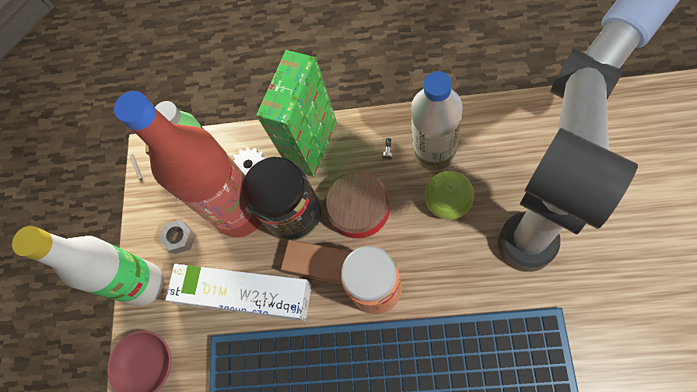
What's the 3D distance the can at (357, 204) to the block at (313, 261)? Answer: 9.1cm
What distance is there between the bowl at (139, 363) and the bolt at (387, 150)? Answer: 42.8cm
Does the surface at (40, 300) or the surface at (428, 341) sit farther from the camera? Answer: The surface at (40, 300)
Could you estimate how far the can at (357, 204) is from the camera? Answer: 70.0cm
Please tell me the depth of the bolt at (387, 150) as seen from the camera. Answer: 74.6cm
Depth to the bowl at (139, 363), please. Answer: 70.0cm
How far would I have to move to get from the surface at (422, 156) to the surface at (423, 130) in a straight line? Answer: 8.0cm
